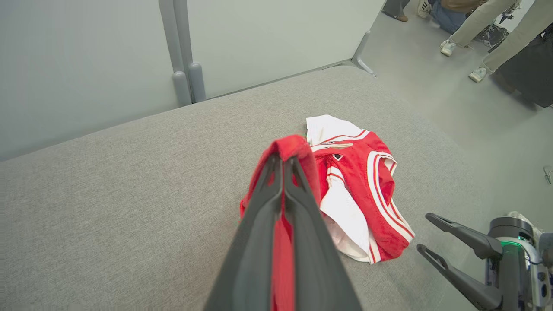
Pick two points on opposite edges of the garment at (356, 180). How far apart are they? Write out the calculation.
Actual size ≈ 22.9 cm
Opposite edges: (342, 120), (377, 262)
Apparent size = sqrt((377 - 342)^2 + (262 - 120)^2) = 146 px
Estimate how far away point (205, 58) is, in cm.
64.7
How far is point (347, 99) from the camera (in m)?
0.48
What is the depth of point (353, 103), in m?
0.48
